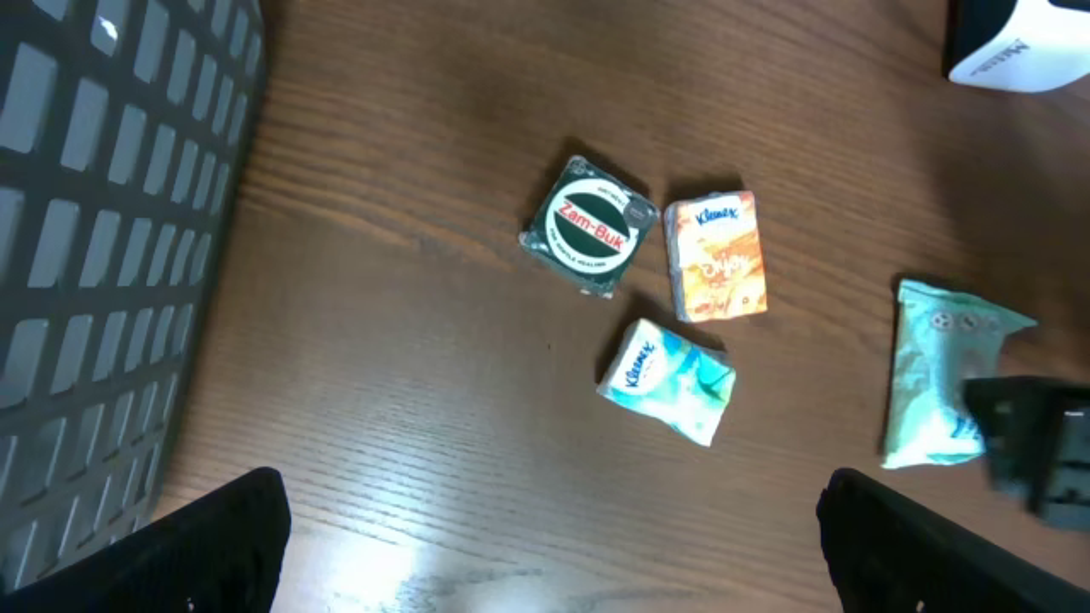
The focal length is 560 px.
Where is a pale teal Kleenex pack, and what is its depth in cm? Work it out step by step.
Pixel: (670, 382)
Endpoints: (617, 353), (726, 406)
Size in the image = sqrt((726 - 617)^2 + (406 - 353)^2) = 121 px
Real size ≈ 7.4 cm
Depth = focal length * real size / size in the image = 560 * 7.4 / 121 = 34.2 cm
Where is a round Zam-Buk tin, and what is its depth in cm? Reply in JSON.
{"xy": [586, 225], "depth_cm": 32.4}
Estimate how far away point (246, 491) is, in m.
0.087
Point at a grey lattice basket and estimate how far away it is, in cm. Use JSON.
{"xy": [103, 222], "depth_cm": 18.1}
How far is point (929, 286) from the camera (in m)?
0.375
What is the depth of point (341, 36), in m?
0.327
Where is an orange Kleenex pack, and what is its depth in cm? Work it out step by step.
Pixel: (716, 256)
Endpoints: (707, 197), (723, 318)
Size in the image = sqrt((723 - 707)^2 + (318 - 197)^2) = 122 px
Real size ≈ 7.4 cm
Depth = focal length * real size / size in the image = 560 * 7.4 / 122 = 34.0 cm
